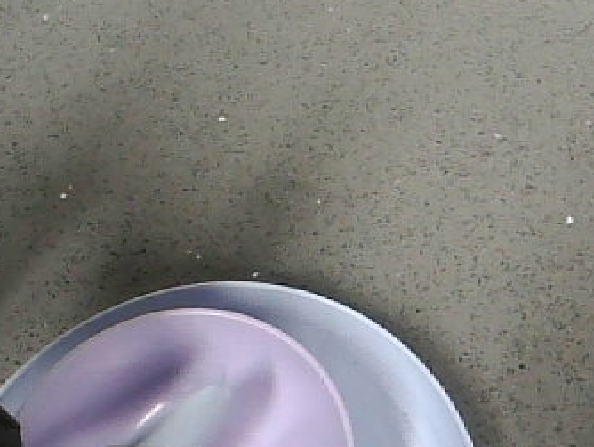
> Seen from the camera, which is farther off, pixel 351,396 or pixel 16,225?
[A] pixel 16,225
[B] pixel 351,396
A
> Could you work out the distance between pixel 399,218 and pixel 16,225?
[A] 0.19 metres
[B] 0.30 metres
A
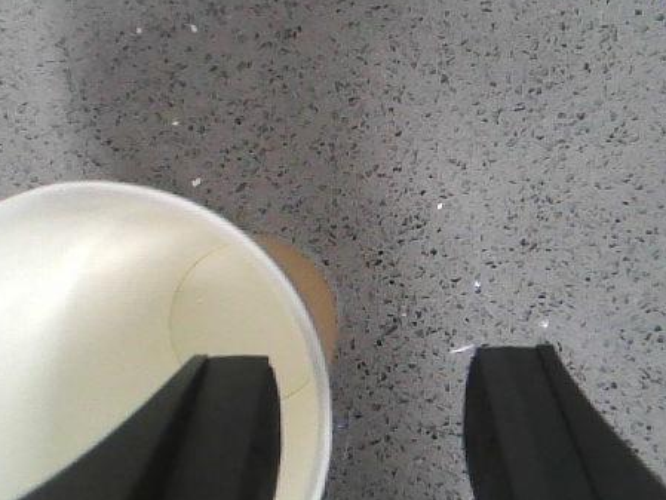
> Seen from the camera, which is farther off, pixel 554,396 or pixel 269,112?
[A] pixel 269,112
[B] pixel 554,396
A
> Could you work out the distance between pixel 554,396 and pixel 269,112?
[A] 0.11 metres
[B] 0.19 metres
B
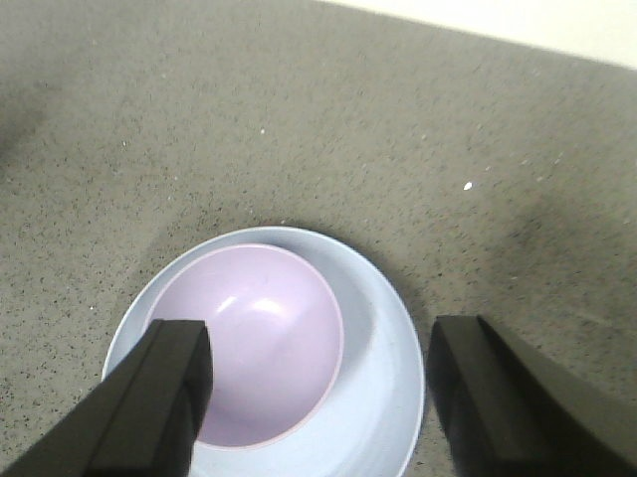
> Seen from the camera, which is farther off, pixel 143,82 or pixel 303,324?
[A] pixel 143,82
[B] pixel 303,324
A
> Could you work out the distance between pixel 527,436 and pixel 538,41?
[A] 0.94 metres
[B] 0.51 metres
B
